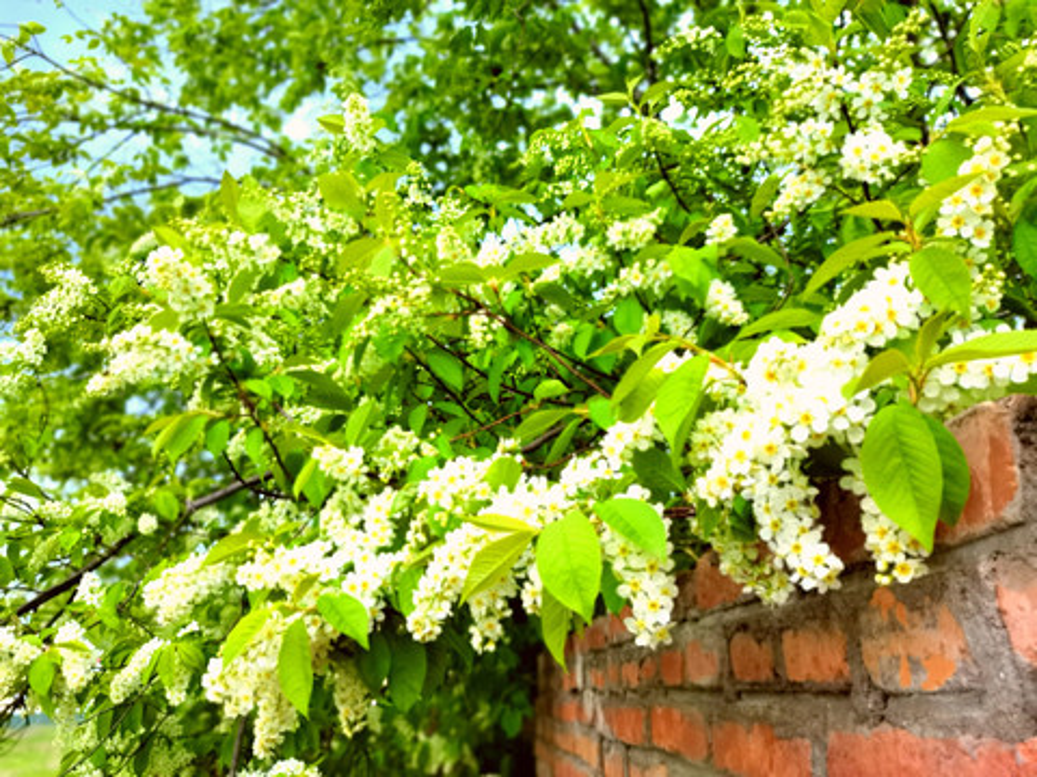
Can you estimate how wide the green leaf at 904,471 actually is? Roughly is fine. 39 mm
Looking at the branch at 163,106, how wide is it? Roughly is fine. 18 mm
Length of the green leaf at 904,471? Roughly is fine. 75 mm
